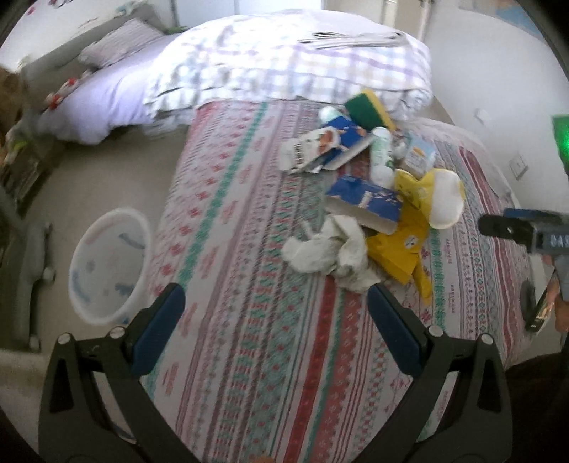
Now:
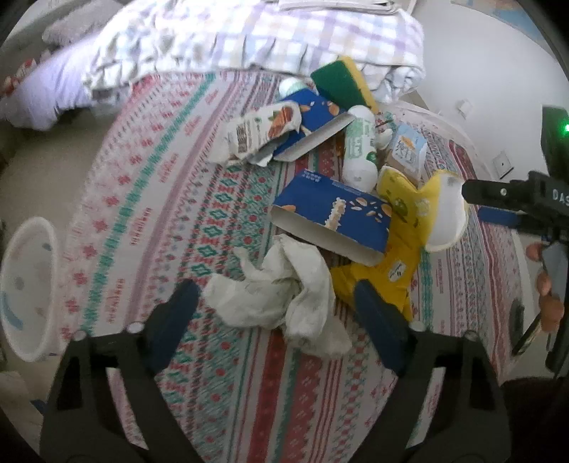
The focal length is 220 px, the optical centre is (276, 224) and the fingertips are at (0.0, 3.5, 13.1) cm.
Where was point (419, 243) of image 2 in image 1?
[426, 222]
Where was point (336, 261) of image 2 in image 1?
[367, 233]
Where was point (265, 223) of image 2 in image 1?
[319, 210]
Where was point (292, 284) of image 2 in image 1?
[340, 241]
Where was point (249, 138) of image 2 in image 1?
[304, 154]
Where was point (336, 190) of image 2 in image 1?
[365, 186]
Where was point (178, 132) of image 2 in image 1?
[248, 148]
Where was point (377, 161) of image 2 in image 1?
[394, 167]
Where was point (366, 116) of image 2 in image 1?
[385, 134]
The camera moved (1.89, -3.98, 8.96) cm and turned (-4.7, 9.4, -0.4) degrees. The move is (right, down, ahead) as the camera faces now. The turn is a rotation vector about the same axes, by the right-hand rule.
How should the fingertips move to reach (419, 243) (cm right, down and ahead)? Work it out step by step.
Same point in image 1: (426, 222)
Lens distortion: too large to triangulate
Depth ≈ 17.3 cm
Right of the camera ≈ 13.4 cm
Down from the camera ≈ 1.7 cm
Offset = (right, down, depth) - fingertips = (13.4, 1.7, 17.3) - (0.0, 3.5, 13.1) = (13.4, -1.8, 4.2) cm
If I closed now, would that point be between the fingertips? no
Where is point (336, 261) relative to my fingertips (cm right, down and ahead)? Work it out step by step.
Same point in image 1: (367, 233)
Lens distortion: small
Without the rotation = (367, 233) rotated by (4.7, -9.4, 0.4) degrees = (327, 215)
Shift in y = 215 - 261 = -46 px
Pixels from centre = 215 - 224 = -9 px
Depth = (focal length * move down - pixels from centre * move ahead) / shift = (220 * (-3.98) - (-9) * 8.96) / (-46) = (-875.6 - (-80.64)) / (-46) = -794.96 / (-46) = 17.3 cm
Right of the camera ≈ 4.9 cm
Down from the camera ≈ 3.0 cm
Offset = (right, down, depth) - fingertips = (4.9, 3.0, 17.3) - (0.0, 3.5, 13.1) = (4.9, -0.5, 4.2) cm
If I closed now, would that point be between the fingertips? no
